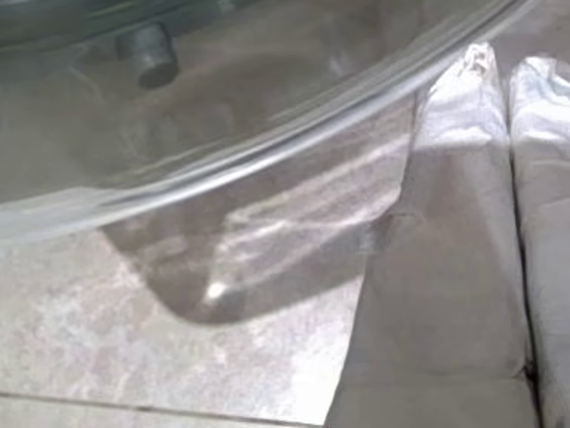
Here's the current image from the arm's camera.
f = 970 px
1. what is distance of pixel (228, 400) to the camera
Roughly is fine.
740 millimetres
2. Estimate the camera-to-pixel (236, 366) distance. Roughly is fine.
746 millimetres
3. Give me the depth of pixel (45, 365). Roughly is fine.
762 millimetres
